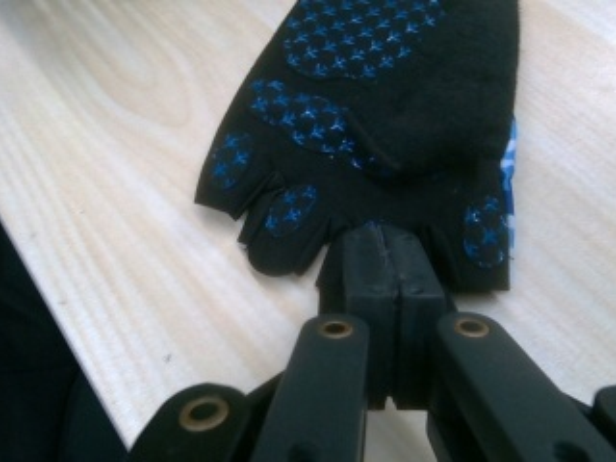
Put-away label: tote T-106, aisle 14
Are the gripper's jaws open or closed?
Closed or nearly closed
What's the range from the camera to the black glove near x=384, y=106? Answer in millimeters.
125 mm
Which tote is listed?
T-106
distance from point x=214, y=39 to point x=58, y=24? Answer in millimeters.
66 mm
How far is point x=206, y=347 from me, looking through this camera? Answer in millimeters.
112 mm
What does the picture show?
A black gripper is at a black fingerless glove with blue patterned patches, lying on a light wooden surface.
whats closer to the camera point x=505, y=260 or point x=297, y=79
point x=505, y=260
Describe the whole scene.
A black fingerless glove with shiny blue patterned patches lies on a pale wood-grain surface. The black jaws of a gripper reach in from the bottom of the view and meet the glove's finger end. A dark area is visible past the surface's edge at the lower left.
